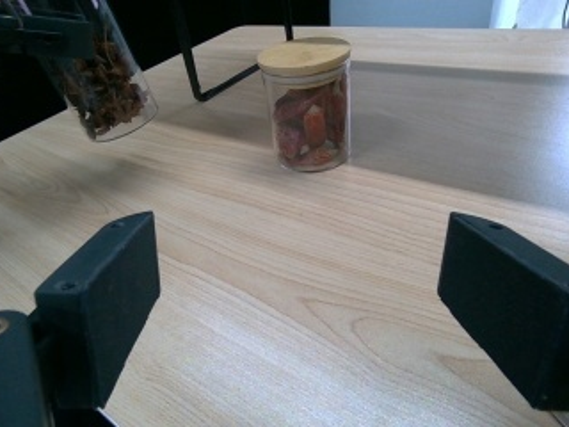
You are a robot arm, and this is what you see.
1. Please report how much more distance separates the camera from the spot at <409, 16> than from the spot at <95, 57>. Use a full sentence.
With the spot at <95, 57> set to zero depth, the spot at <409, 16> sits at 60.6 inches.
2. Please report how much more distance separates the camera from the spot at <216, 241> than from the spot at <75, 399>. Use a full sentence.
With the spot at <75, 399> set to zero depth, the spot at <216, 241> sits at 7.2 inches.
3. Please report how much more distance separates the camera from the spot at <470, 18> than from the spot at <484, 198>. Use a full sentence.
With the spot at <484, 198> set to zero depth, the spot at <470, 18> sits at 55.5 inches.
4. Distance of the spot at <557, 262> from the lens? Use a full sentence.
Measured from the camera, the spot at <557, 262> is 3.0 inches away.
